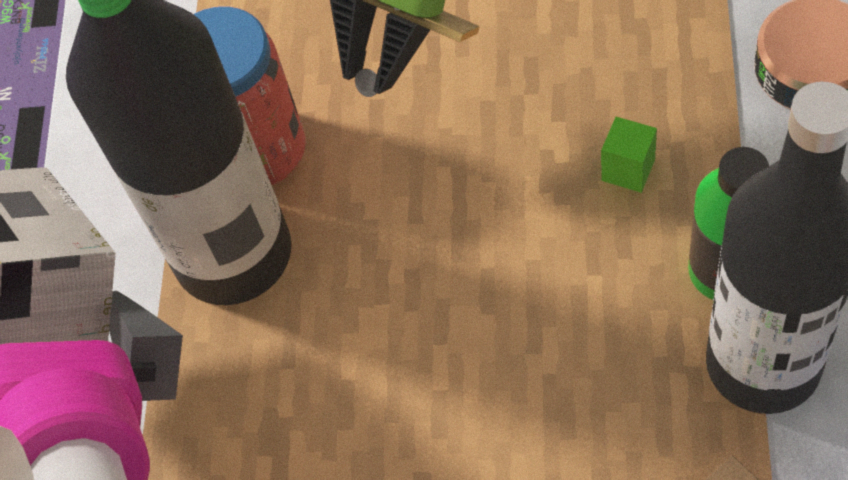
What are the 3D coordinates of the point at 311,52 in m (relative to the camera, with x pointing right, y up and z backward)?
(-0.087, 0.145, -1.110)

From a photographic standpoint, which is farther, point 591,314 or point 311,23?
point 311,23

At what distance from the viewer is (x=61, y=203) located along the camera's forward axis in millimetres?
873

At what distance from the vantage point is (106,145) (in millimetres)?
843

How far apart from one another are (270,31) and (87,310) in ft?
1.187

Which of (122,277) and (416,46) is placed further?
(122,277)

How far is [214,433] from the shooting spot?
0.967 metres

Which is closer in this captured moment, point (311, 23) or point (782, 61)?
point (782, 61)

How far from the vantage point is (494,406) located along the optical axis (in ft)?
3.129

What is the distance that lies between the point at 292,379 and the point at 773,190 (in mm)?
379

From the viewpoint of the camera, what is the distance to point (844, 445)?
0.917 metres

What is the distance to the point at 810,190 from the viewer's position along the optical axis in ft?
2.374

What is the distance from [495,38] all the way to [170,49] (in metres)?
0.360

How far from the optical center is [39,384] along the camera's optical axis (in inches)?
27.74

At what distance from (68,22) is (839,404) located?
0.663 m

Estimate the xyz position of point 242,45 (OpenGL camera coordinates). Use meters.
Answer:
(-0.121, 0.130, -0.956)

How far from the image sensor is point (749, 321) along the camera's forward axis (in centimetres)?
82.5
